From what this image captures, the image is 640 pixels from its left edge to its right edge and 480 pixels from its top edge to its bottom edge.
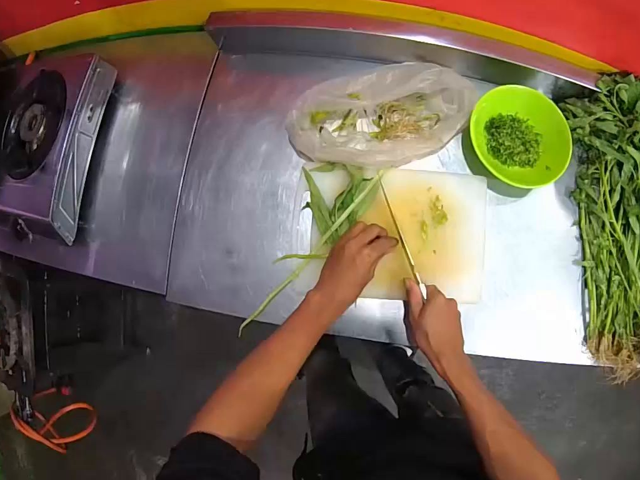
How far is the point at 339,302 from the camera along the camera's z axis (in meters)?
0.499

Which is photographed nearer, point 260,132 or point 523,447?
point 523,447

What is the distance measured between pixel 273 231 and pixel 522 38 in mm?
510

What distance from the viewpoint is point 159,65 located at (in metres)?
0.690

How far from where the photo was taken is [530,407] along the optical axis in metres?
1.329

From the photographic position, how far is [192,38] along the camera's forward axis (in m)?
0.676

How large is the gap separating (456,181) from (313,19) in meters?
0.366

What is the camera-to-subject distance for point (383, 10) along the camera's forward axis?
1.739 feet

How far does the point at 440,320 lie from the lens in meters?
0.487

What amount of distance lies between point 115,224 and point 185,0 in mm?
435

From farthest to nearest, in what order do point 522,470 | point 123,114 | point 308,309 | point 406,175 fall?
point 123,114 → point 406,175 → point 308,309 → point 522,470

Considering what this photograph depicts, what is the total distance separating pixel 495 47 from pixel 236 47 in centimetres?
46.0

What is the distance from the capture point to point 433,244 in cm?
57.7

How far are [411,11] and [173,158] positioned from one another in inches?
18.83

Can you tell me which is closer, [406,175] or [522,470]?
[522,470]

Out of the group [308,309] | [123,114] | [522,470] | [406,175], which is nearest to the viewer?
[522,470]

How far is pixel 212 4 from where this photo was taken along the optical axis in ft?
1.834

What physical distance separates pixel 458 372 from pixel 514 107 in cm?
44.8

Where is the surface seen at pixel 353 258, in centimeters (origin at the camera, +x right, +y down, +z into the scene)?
(4.5, 2.5, 50.7)

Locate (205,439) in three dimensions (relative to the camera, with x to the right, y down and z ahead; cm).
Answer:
(-12.0, 18.9, 32.7)

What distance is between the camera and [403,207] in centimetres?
58.8

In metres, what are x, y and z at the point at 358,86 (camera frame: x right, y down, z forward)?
(0.052, -0.238, 0.560)
